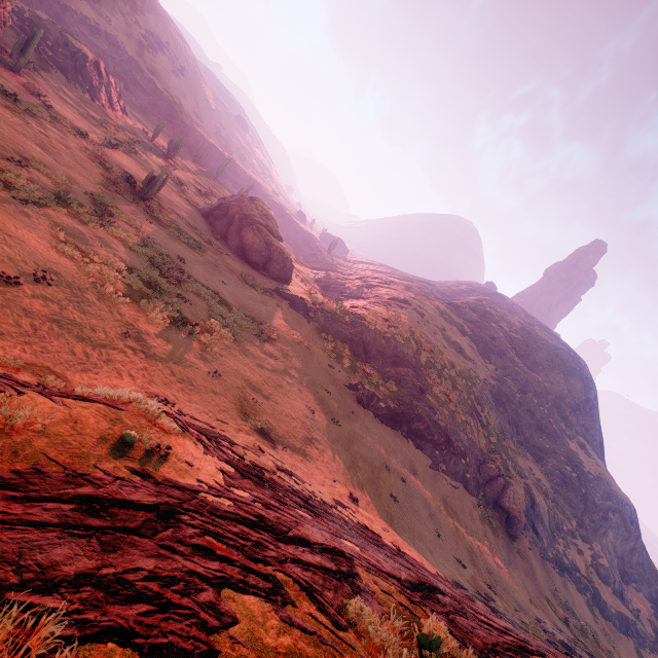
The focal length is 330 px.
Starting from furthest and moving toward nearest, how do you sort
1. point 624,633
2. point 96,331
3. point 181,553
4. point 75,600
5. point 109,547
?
point 624,633 > point 96,331 > point 181,553 > point 109,547 > point 75,600

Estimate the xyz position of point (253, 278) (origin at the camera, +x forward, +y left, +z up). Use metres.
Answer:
(27.05, 6.21, 4.18)

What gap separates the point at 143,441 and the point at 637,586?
203ft

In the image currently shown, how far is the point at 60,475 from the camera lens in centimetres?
423

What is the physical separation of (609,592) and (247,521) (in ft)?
154

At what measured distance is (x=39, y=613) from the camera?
6.93ft

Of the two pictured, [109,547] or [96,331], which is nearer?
[109,547]

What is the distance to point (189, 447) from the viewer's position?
6.62m

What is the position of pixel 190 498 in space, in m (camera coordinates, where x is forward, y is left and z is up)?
(4.93, 2.07, -2.53)

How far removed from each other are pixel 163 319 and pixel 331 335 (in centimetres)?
1574

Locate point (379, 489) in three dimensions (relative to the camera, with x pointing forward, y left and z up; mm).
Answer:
(17016, -2632, -8322)

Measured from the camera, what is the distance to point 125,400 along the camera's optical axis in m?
6.22

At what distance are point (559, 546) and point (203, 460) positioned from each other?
39571mm

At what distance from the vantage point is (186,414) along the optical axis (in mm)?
10125

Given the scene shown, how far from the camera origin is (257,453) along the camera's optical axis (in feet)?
35.0

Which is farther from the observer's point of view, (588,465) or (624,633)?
(588,465)

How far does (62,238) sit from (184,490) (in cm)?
1280

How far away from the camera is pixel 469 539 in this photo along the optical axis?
21125mm

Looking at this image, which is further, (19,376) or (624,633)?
(624,633)

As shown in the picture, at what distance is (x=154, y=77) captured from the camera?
190 ft

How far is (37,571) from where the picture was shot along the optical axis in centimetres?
248

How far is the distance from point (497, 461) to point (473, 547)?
13.1 m

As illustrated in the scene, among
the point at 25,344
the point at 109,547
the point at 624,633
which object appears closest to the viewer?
the point at 109,547
